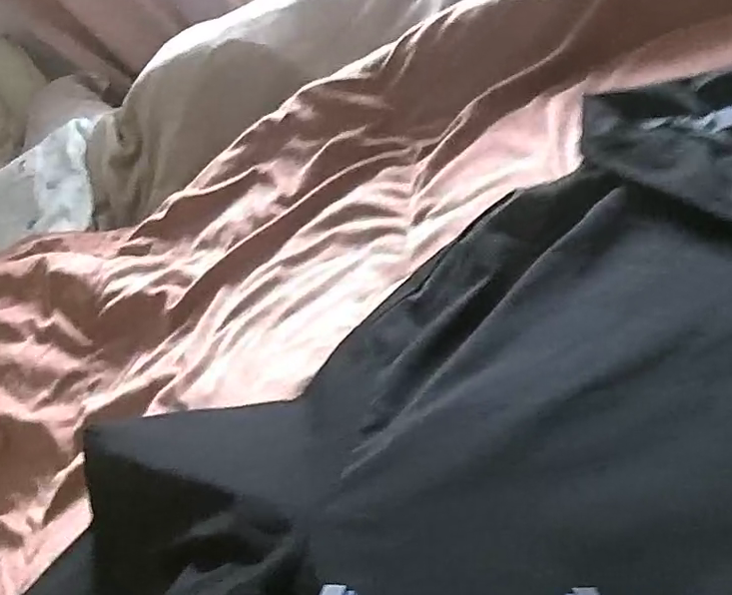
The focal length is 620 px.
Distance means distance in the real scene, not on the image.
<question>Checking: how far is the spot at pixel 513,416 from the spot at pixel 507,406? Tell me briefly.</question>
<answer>Looks like 0.006 m.</answer>
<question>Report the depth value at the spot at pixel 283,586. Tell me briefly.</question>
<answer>Somewhere near 0.248 m.</answer>
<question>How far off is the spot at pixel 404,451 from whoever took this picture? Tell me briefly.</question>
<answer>0.264 m or so.</answer>
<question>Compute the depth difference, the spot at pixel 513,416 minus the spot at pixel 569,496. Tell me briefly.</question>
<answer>It's 0.041 m farther away.</answer>
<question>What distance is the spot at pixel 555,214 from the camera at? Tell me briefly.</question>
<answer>Roughly 0.345 m.</answer>
